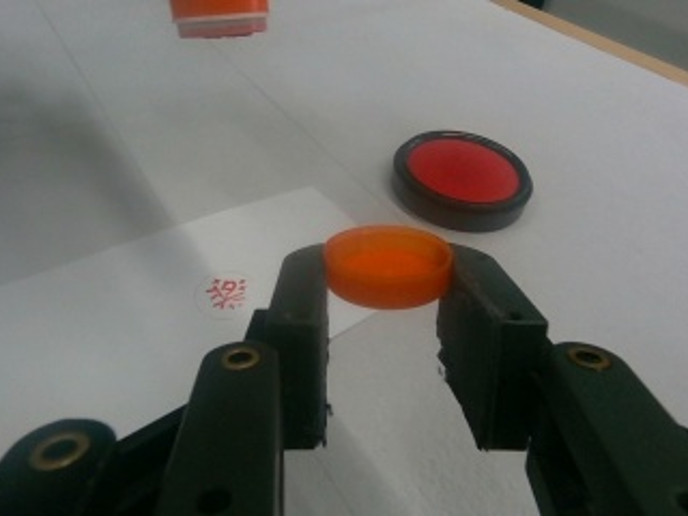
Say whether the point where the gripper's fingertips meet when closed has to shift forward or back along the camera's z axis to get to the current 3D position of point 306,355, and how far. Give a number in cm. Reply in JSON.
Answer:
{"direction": "back", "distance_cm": 4.0}

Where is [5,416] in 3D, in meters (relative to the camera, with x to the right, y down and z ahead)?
(-0.103, 0.048, 0.140)

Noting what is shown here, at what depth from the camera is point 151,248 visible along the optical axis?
0.631 ft

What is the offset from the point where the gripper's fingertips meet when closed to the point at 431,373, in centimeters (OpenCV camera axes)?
(2.2, 3.2, 5.0)

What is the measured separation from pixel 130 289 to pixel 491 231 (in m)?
0.16

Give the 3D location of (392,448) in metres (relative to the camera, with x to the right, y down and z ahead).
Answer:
(0.015, 0.058, 0.143)

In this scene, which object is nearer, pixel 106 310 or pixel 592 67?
pixel 106 310

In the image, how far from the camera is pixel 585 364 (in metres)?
0.07

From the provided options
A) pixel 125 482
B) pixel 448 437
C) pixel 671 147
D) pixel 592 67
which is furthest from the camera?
pixel 592 67

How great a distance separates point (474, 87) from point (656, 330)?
0.21m

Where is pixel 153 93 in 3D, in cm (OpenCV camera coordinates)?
(-11.5, -10.0, 28.2)

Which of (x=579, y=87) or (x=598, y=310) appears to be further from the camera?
(x=579, y=87)

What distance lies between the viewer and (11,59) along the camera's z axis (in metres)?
0.29

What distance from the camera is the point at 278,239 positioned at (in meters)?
0.20

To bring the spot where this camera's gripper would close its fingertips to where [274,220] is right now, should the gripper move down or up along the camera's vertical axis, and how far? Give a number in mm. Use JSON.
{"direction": "up", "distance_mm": 25}

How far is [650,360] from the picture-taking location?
174mm

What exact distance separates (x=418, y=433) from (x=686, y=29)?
163.7 cm

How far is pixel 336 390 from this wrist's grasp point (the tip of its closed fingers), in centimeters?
5.6

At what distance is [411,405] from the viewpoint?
153 mm

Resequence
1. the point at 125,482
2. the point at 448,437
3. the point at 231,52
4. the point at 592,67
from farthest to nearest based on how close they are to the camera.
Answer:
the point at 592,67, the point at 231,52, the point at 448,437, the point at 125,482

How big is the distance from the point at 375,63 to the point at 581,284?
0.22 metres

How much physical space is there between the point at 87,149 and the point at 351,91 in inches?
6.33

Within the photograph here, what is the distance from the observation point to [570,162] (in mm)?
266

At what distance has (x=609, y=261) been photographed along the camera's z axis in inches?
8.28

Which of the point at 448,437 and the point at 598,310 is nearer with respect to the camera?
the point at 448,437

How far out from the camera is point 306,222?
0.21 metres

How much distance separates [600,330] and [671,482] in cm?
15.0
